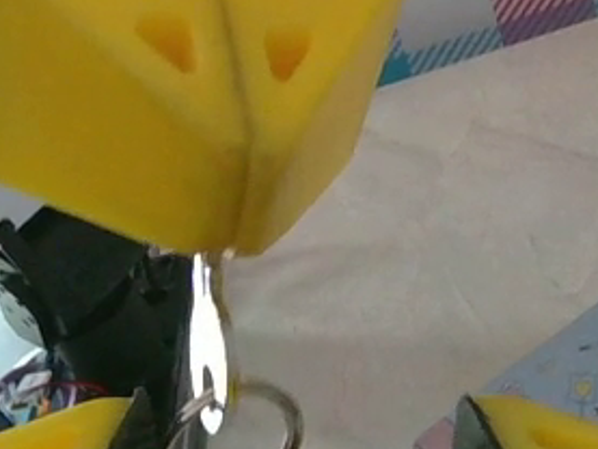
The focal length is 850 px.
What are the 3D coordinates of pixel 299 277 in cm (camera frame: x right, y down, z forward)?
(0.0, 3.4, 58.2)

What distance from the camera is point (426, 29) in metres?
0.759

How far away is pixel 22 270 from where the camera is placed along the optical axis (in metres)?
0.458

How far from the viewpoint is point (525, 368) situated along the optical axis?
371mm

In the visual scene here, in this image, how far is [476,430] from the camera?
0.087 meters

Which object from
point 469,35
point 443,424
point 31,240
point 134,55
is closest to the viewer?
point 134,55

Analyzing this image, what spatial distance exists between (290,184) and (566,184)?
506 mm

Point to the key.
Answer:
[208,346]

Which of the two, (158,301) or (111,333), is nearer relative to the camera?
(111,333)

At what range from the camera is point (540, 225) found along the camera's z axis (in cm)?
53.7

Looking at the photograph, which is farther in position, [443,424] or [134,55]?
[443,424]

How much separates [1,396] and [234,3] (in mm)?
560

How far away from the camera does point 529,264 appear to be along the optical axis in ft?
1.696

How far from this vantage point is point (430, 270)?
1.778ft

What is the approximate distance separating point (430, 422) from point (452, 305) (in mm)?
81

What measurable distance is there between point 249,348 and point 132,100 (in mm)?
481

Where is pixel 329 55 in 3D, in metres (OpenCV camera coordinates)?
(0.003, -0.017, 0.083)

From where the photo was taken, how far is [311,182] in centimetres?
9.1
